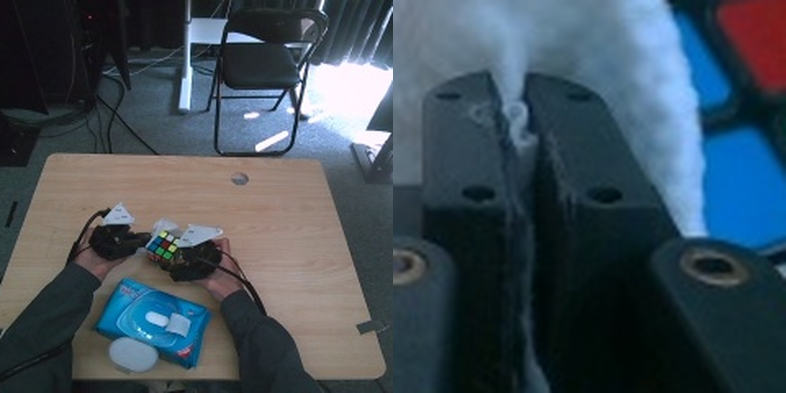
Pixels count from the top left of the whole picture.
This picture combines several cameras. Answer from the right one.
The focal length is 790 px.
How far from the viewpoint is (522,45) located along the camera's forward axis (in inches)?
3.92

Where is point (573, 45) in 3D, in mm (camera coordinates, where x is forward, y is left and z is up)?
(97, 2, 19)

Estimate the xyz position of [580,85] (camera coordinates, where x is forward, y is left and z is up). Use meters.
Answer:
(0.099, 0.001, 0.014)

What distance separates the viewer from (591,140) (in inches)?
3.43

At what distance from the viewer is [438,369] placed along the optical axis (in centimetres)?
5.9

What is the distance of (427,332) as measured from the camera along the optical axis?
62 mm

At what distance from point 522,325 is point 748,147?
36mm

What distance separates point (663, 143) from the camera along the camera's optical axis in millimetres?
93

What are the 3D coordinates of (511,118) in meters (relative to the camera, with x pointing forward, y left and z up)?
(0.098, 0.010, 0.010)

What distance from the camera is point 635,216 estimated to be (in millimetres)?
76

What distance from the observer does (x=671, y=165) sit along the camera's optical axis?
0.093 m

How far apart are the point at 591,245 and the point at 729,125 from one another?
28 mm

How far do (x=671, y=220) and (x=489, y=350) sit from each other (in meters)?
0.022

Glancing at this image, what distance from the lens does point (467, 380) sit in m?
0.081

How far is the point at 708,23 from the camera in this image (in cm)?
11.4

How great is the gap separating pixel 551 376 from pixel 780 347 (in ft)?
0.089
